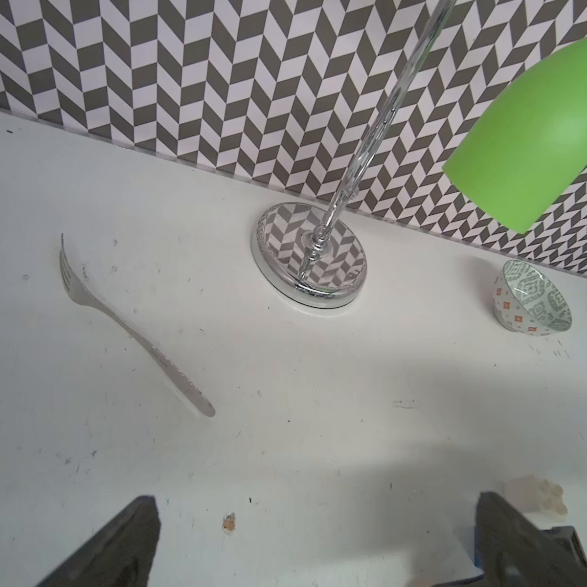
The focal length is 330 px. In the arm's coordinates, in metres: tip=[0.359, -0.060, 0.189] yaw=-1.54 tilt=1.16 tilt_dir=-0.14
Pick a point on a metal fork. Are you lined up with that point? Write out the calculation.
Metal fork: pixel (81, 296)
Where the gripper would land, going straight down: (207, 547)
Offset right in the image ≈ -0.129 m
Offset up in the image ≈ 0.158 m
Image right, in the arm's axes = (cos(yaw), sin(yaw)) = (cos(-1.54), sin(-1.54)) = (0.031, -1.000)
Image up, in the arm's axes = (-sin(yaw), cos(yaw)) = (1.000, 0.031)
Move = offset right × image right + offset up × image up = -0.129 × (0.031, -1.000) + 0.158 × (1.000, 0.031) = (0.154, 0.134) m
Target = tip + move = (0.359, -0.060) + (0.154, 0.134) = (0.513, 0.074) m
Length of the move = √(0.154² + 0.134²) = 0.204 m
Lined up (within 0.02 m)? 0.204 ≥ 0.02, so no
